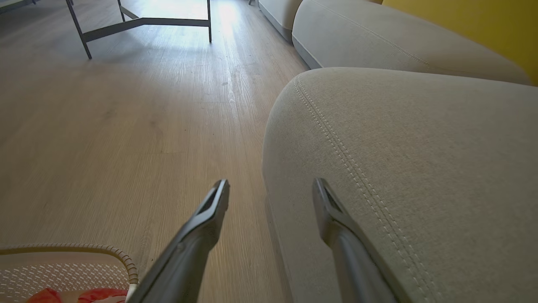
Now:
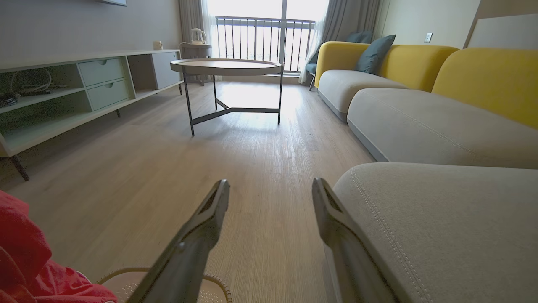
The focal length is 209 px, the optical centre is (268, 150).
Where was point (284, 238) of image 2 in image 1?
[219, 176]
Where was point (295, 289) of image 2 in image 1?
[232, 232]
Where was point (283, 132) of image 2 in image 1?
[217, 53]
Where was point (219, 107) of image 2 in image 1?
[126, 19]
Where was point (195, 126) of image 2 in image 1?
[91, 44]
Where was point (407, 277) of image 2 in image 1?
[379, 230]
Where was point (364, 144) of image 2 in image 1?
[309, 65]
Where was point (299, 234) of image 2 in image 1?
[236, 170]
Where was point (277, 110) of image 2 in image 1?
[207, 22]
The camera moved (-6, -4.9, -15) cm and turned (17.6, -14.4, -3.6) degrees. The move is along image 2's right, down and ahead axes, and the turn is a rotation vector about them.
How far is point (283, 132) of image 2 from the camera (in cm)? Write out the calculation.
Same point in image 1: (217, 53)
Lens distortion: small
Without the rotation = (217, 53) rotated by (-17.6, 14.4, 3.6) degrees = (276, 124)
Shift in y = 124 - 132 = -8 px, too small to triangulate
Depth by eye ≈ 158.5 cm
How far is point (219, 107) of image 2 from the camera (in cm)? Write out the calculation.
Same point in image 1: (126, 19)
Lens distortion: small
Without the rotation = (126, 19) rotated by (-17.6, 14.4, 3.6) degrees = (209, 100)
Shift in x = 209 - 219 = -10 px
Pixels from centre = 209 - 268 = -59 px
Depth = (focal length · move right - pixels from centre · move ahead) / shift = (209 · (-6) - (-59) · (-15)) / (-10) = (-1254 - 885) / (-10) = -2139 / (-10) = 213.9 cm
